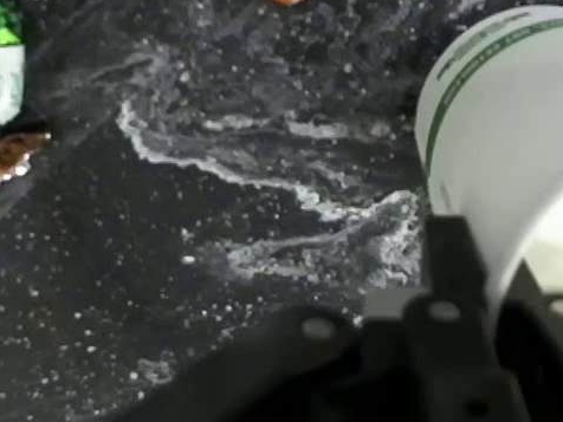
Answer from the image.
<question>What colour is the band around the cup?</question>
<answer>Dark green</answer>
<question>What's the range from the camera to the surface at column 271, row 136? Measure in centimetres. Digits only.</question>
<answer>24.2</answer>
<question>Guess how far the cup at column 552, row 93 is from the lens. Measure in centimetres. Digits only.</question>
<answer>16.4</answer>
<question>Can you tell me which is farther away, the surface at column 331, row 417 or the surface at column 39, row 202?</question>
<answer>surface at column 39, row 202</answer>
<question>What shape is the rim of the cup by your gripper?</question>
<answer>The cup's rim is round.</answer>
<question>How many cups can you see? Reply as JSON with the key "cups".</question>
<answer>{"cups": 1}</answer>
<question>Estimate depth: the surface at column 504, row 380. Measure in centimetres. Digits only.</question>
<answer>10.3</answer>
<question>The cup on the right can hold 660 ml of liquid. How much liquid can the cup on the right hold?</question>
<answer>The cup on the right can hold 660 ml.</answer>
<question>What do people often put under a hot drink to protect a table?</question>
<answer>A coaster</answer>
